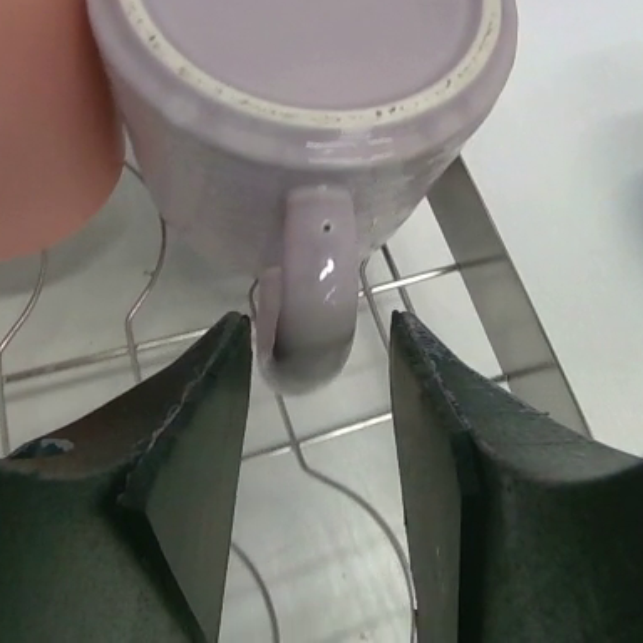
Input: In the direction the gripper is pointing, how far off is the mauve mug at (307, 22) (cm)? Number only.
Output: 5.4
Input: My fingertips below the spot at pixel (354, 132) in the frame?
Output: yes
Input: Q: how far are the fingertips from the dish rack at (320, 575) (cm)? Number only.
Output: 11.3
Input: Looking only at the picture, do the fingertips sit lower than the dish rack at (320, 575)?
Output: no
